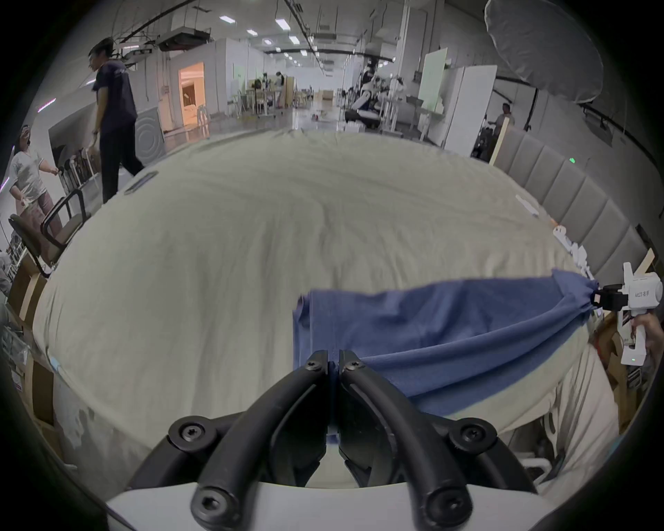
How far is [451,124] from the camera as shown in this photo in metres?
2.416

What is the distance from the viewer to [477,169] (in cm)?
74.1

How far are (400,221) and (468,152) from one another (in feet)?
9.849

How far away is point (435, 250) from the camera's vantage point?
0.285 m

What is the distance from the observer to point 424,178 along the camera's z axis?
1.601 ft

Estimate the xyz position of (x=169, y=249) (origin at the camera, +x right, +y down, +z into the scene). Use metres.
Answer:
(-0.256, -0.027, 0.241)

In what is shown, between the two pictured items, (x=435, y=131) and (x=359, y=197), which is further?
(x=435, y=131)

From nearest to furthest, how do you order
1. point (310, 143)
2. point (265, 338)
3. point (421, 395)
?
1. point (421, 395)
2. point (265, 338)
3. point (310, 143)

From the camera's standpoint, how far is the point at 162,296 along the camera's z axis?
188mm

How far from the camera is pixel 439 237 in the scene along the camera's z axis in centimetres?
30.8

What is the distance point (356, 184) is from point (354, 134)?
562 mm

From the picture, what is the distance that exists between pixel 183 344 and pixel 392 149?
837 millimetres

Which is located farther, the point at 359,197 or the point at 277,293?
the point at 359,197

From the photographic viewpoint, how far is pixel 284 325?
0.188 metres

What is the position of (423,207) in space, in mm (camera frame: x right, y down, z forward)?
(191, -124, 372)

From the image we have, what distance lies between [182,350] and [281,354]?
0.109 meters

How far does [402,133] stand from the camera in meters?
3.333

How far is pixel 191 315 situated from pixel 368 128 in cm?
414.1

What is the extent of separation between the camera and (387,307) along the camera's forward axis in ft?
0.672

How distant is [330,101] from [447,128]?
4.030m

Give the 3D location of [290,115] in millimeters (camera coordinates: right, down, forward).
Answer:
(-1048, -3766, 3928)

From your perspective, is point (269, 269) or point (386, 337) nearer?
point (386, 337)

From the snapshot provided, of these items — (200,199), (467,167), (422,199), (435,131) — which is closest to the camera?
(200,199)
